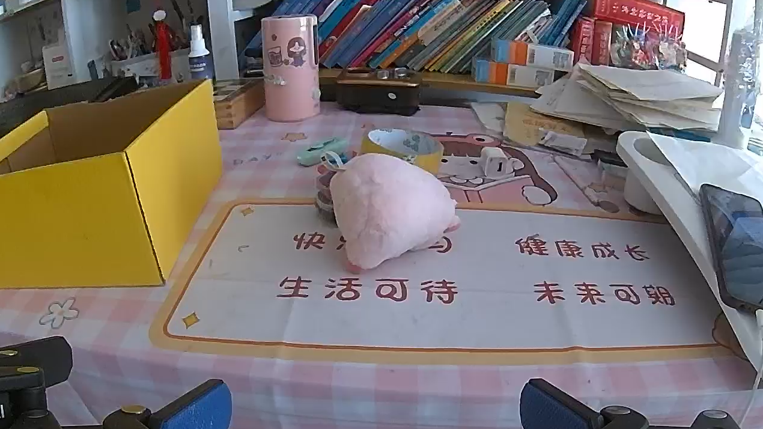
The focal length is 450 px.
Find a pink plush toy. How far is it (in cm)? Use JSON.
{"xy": [384, 219], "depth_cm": 30.5}
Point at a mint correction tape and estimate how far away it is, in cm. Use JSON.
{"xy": [321, 150], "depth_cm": 51.3}
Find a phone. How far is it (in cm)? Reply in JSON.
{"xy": [744, 249], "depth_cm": 27.8}
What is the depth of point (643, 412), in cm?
25.4
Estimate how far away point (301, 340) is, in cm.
29.2
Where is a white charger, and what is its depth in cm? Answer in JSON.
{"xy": [495, 161], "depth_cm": 48.2}
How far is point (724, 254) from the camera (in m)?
0.279
